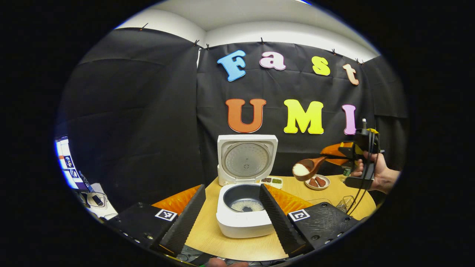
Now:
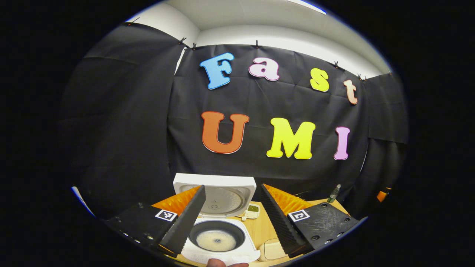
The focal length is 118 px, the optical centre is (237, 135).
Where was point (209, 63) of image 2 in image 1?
[225, 60]
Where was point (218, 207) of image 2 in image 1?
[249, 167]
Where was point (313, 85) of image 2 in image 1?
[315, 70]
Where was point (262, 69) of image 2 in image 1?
[271, 61]
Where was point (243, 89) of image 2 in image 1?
[257, 79]
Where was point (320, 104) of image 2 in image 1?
[325, 86]
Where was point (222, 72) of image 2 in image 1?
[237, 66]
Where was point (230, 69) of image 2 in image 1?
[244, 63]
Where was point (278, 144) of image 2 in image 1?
[293, 121]
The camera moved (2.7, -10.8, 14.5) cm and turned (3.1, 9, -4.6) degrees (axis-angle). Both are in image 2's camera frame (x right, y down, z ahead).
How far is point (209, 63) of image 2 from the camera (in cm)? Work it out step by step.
Match in image 1: (225, 60)
Lens distortion: too large to triangulate
Depth ≈ 72.7 cm
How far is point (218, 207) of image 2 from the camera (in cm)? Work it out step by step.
Match in image 1: (249, 167)
Lens distortion: too large to triangulate
Depth ≈ 33.1 cm
